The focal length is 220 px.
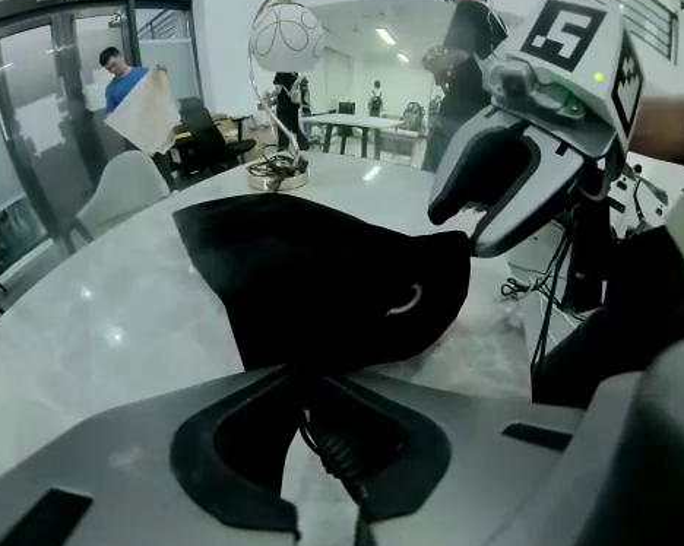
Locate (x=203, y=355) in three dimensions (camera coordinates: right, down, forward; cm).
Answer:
(-12.3, 7.9, 17.2)

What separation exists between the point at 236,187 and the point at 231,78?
3.381 m

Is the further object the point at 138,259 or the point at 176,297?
the point at 138,259

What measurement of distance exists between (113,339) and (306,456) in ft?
0.741

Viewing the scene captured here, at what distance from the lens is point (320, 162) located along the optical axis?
24.36 inches

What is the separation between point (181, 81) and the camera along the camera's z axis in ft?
6.092

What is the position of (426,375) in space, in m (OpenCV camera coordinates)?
(0.077, 0.092, 0.190)

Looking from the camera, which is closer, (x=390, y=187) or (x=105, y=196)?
(x=390, y=187)

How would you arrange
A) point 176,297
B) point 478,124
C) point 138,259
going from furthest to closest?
point 138,259
point 176,297
point 478,124

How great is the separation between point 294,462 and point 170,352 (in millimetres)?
147

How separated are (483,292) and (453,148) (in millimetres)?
188

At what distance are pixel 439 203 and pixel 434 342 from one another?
0.433 ft

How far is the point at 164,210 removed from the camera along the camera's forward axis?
352mm

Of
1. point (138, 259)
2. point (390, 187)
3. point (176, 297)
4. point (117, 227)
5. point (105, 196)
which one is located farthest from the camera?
point (105, 196)

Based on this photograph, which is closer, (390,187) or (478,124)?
(478,124)

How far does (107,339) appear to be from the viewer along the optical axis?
0.506 ft

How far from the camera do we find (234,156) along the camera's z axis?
81.42 inches

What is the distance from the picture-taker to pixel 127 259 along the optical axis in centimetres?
24.3

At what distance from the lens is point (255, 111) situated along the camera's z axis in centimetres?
277.1

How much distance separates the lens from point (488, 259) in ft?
1.089

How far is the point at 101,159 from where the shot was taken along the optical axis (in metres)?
1.405

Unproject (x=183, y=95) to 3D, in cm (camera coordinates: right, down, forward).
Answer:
(-207.6, -246.2, 199.0)

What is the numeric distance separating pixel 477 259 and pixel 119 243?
1.968ft
